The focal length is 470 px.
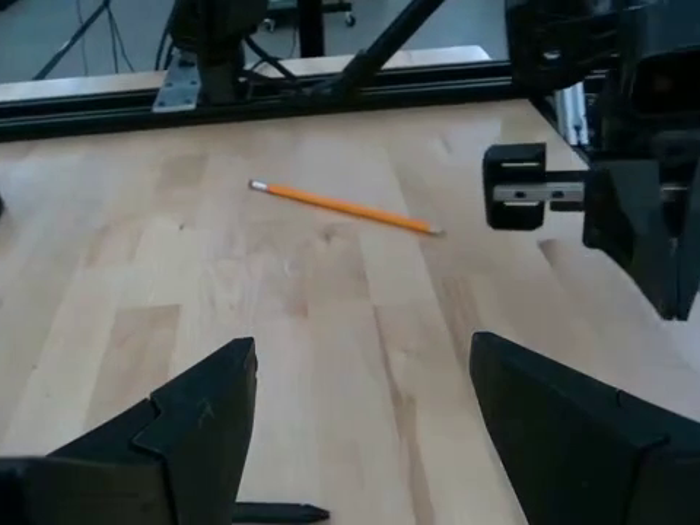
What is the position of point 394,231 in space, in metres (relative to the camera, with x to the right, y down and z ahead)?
(0.037, -0.026, 0.402)

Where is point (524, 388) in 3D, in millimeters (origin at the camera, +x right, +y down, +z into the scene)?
(30, 22, 84)

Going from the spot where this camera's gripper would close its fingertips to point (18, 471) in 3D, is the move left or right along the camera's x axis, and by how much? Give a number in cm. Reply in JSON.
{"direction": "left", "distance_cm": 2.7}

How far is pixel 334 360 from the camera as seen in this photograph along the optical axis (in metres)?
0.307

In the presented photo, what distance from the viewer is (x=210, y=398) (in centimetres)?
7.3

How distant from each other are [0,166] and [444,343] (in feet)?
1.640

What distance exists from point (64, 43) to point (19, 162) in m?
3.512

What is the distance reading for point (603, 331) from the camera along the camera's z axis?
1.065 feet

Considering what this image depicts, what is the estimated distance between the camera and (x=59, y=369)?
0.989 feet

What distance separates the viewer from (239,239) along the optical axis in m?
0.396

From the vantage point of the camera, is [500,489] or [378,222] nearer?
[500,489]

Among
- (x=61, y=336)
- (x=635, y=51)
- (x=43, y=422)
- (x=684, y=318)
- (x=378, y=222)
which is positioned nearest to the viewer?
(x=684, y=318)

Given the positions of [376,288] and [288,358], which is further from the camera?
[376,288]

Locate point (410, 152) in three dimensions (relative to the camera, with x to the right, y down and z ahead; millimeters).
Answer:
(62, -113, 493)

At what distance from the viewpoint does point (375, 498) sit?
9.66 inches

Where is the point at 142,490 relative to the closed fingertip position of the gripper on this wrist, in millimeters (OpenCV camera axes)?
(-26, 6, -58)

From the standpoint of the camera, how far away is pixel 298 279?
0.362 meters

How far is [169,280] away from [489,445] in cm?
25.4

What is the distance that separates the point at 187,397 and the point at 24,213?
458 millimetres

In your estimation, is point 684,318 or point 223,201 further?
point 223,201

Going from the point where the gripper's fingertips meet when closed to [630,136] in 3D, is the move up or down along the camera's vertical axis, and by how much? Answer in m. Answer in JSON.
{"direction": "up", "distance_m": 0.086}

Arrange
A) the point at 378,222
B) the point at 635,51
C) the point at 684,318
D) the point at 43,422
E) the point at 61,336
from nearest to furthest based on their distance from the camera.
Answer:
the point at 684,318 → the point at 635,51 → the point at 43,422 → the point at 61,336 → the point at 378,222

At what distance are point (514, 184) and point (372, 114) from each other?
1.020 ft

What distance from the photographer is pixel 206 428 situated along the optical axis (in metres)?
0.071

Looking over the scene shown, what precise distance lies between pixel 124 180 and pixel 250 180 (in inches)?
5.14

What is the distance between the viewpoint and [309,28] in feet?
4.705

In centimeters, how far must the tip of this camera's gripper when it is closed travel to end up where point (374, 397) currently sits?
18.9
